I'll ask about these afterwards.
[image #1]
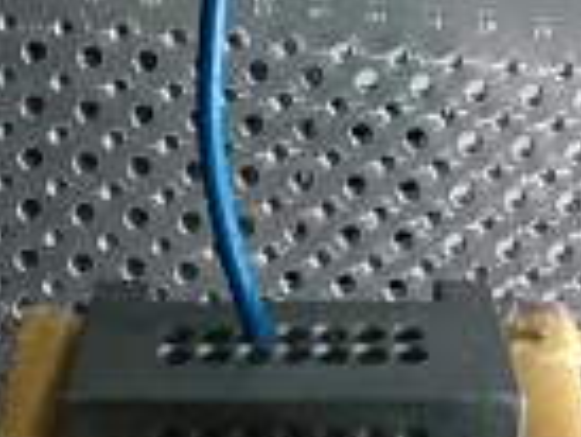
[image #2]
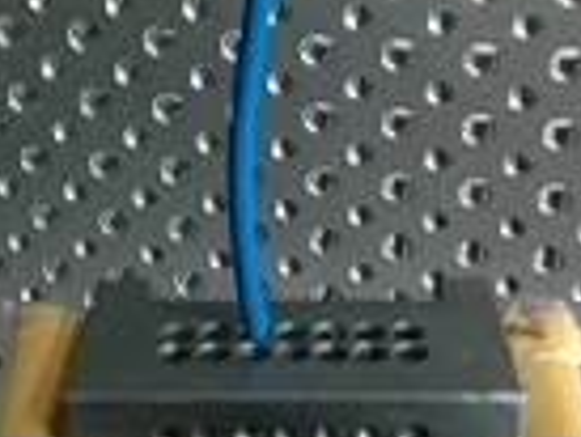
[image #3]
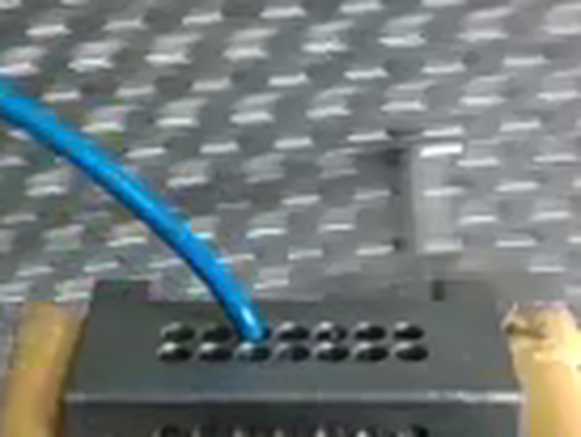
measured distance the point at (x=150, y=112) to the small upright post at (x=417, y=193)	0.075 meters
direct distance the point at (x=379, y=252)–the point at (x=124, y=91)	0.088 meters
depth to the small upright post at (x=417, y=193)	0.342 meters
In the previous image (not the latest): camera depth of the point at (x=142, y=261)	0.365 meters
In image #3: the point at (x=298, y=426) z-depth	0.113 meters
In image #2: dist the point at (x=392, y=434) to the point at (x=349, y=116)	0.219 meters
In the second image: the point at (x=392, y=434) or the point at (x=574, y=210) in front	The point at (x=392, y=434)
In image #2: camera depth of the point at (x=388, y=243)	0.348 meters
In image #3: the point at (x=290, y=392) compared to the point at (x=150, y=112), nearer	The point at (x=290, y=392)
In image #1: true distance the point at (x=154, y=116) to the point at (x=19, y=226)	0.067 meters
